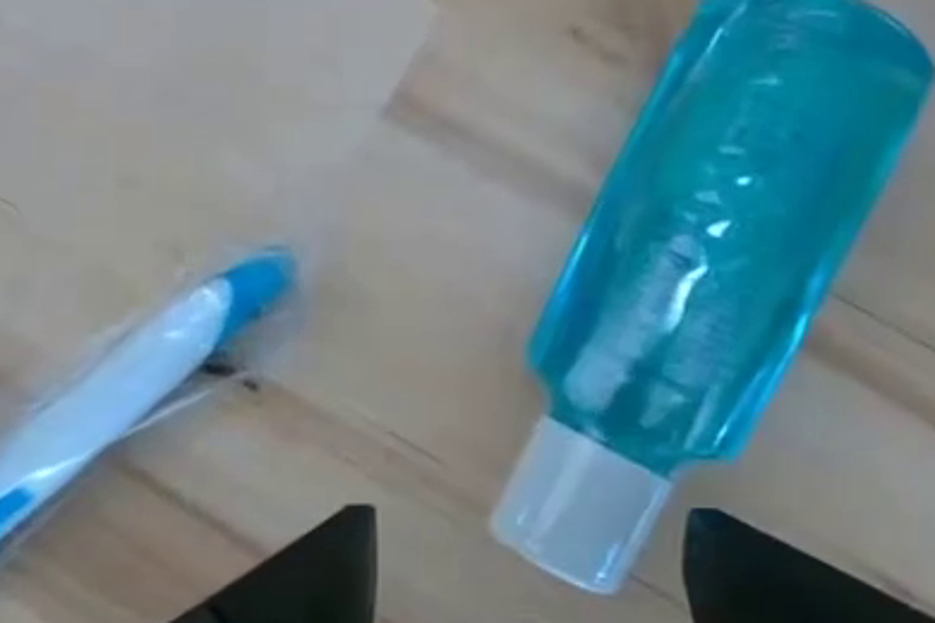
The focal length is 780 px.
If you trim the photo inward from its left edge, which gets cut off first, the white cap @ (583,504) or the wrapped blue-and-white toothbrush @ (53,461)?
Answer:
The wrapped blue-and-white toothbrush
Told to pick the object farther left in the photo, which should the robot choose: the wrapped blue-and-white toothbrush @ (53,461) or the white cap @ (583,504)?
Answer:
The wrapped blue-and-white toothbrush
